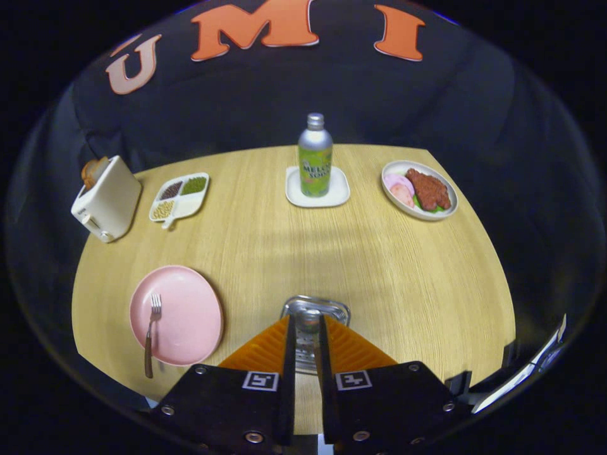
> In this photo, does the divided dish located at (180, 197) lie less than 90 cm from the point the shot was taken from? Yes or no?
Yes
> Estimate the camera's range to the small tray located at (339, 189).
It's about 44.3 cm away.
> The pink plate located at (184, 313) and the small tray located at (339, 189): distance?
The distance is about 41.7 cm.
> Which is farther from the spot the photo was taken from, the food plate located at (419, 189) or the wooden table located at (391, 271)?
My answer is the food plate.
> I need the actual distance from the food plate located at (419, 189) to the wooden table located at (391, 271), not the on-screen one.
Roughly 24.0 cm in a straight line.
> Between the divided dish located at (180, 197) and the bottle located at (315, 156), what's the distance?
My estimate is 34.8 cm.
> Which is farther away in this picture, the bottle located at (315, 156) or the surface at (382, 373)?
The bottle located at (315, 156) is farther.
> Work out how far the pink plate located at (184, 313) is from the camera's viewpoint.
The camera is 28.4 cm from the pink plate located at (184, 313).
